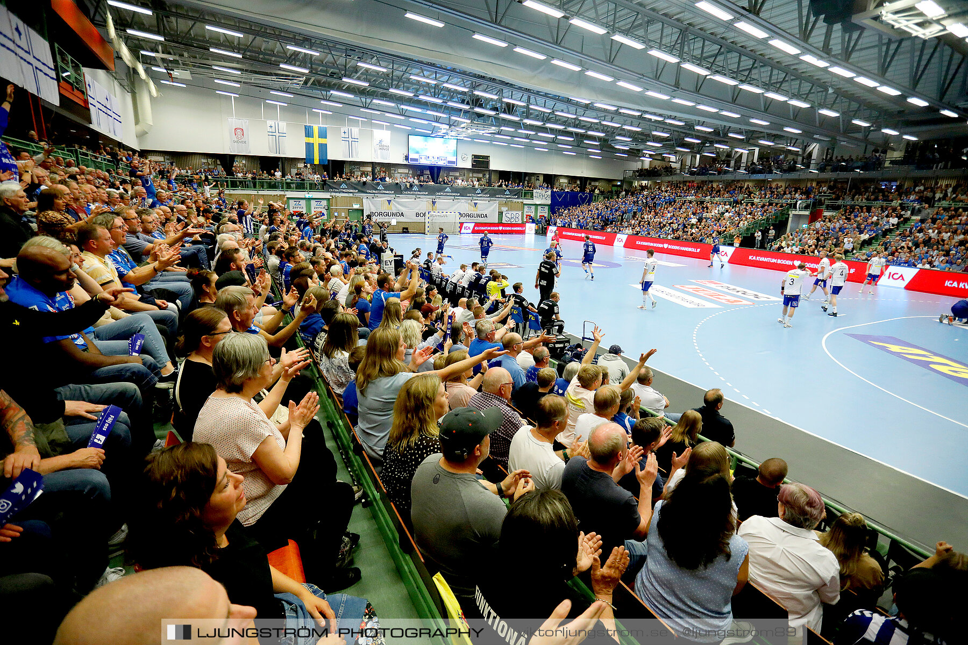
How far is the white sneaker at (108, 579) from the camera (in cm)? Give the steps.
Edge pixels: (95, 585), (125, 572)
Physical span across the view ~ 15.2 cm
Span in pixels = sqrt((125 - 95)**2 + (585 - 572)**2) = 33 px
Focal length ~ 440 px
Depth = focal length * physical span / span in pixels = 440 * 15.2 / 33 = 202.7 cm
